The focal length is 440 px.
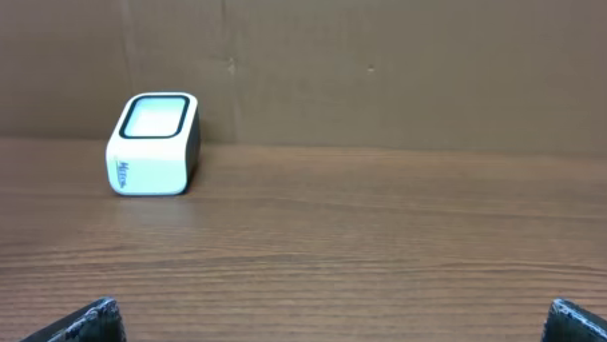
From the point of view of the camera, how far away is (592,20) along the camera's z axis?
528 millimetres

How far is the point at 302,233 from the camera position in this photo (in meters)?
0.451

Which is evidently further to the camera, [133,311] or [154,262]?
[154,262]

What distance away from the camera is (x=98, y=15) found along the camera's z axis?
604 mm

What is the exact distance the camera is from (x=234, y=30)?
591 millimetres

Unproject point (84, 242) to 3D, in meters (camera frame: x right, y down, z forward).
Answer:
(-0.215, 0.071, 0.442)

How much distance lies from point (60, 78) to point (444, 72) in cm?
55.3

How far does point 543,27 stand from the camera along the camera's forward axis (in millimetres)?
539

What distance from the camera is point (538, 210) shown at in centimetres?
48.0

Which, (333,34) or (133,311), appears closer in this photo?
(133,311)

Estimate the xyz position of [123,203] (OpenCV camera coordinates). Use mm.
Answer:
(-206, 37, 511)

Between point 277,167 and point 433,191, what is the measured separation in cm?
20.7

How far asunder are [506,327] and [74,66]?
0.641 metres

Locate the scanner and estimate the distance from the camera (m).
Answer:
(154,143), 0.506 m

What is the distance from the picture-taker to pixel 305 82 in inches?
24.05

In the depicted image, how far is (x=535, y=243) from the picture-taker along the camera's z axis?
1.396ft

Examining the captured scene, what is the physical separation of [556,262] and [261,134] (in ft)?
1.382

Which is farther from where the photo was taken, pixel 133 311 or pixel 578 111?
pixel 578 111
